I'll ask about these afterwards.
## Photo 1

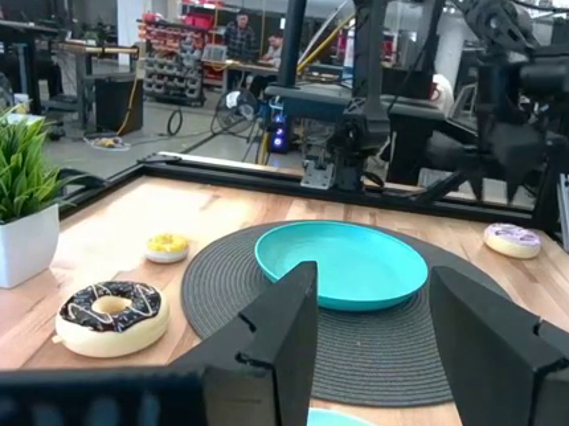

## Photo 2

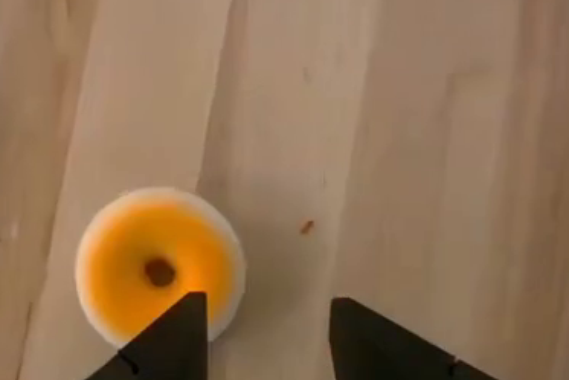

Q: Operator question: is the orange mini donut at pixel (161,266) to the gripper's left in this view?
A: yes
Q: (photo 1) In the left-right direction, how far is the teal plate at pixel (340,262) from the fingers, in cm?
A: The side-to-side move that centers the gripper on the teal plate at pixel (340,262) is 1.2 centimeters to the left.
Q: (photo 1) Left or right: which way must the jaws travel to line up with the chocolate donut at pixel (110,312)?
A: With respect to the fingers, the chocolate donut at pixel (110,312) is located on the left.
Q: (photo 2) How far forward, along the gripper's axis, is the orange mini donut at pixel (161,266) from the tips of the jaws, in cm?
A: In the gripper's forward direction, the gap from the tips to the orange mini donut at pixel (161,266) measures 4.0 centimeters.
